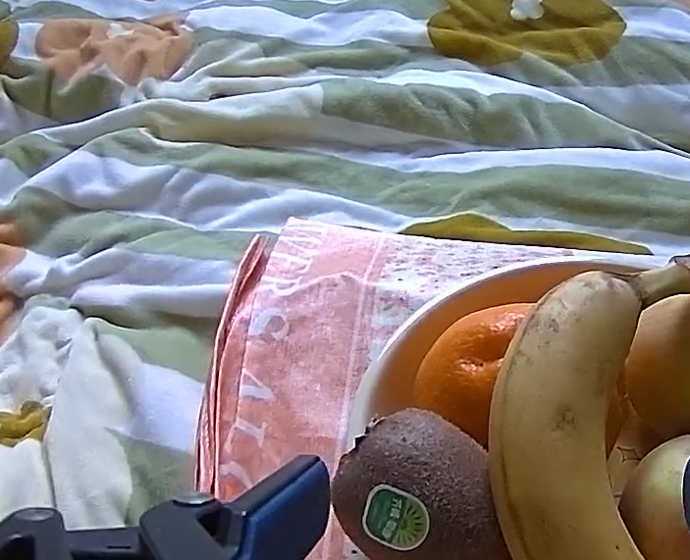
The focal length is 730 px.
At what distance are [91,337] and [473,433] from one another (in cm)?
50.1

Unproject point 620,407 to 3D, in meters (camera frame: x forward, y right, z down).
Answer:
(0.257, 0.102, 0.048)

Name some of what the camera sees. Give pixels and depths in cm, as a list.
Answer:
- floral duvet (370, 113): 80.8 cm
- kiwi (419, 500): 21.3 cm
- pink patterned cloth (291, 348): 35.5 cm
- banana (566, 466): 19.9 cm

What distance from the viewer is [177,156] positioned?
0.811 metres

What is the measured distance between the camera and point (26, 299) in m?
0.713

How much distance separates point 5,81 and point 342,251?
28.55 inches

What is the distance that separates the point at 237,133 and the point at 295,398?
54.6 cm

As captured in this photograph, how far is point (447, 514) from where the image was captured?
21.0cm

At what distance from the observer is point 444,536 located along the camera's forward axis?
209mm

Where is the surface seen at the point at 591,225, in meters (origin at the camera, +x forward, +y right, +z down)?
(0.663, 0.231, -0.053)

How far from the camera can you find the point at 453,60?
0.895 m

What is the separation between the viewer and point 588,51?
83.2 centimetres

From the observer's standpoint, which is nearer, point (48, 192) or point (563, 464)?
point (563, 464)

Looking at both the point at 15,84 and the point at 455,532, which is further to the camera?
the point at 15,84

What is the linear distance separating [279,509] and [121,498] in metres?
0.453

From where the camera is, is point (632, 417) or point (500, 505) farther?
point (632, 417)

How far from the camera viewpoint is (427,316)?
317 millimetres

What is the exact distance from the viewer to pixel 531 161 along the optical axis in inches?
28.80
